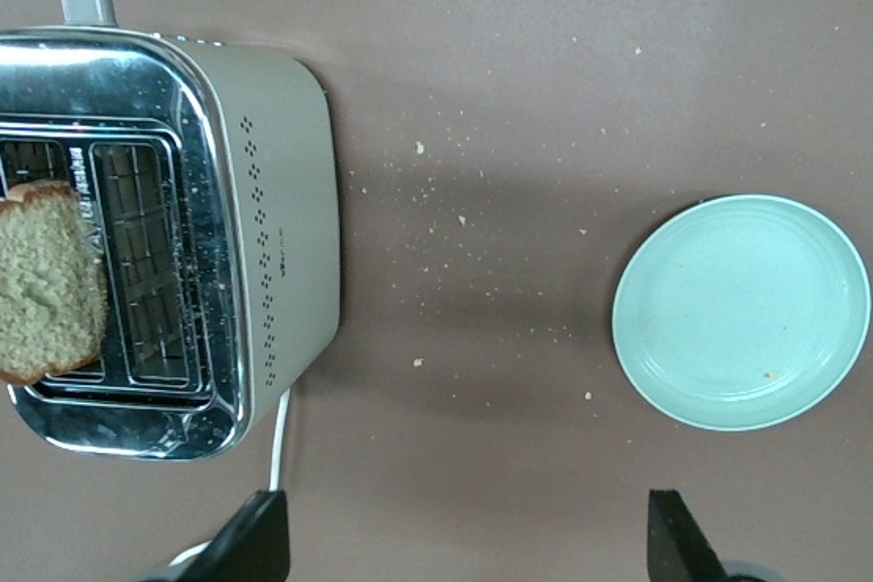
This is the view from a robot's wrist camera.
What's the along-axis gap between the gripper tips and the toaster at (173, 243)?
That'd be 169 mm.
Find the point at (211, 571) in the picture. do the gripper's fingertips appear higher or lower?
The gripper's fingertips are higher in the picture.
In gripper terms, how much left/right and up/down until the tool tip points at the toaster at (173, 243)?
Just 171 mm to the left and 64 mm up.
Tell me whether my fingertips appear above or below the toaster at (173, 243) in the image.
The fingertips appear below the toaster at (173, 243) in the image.
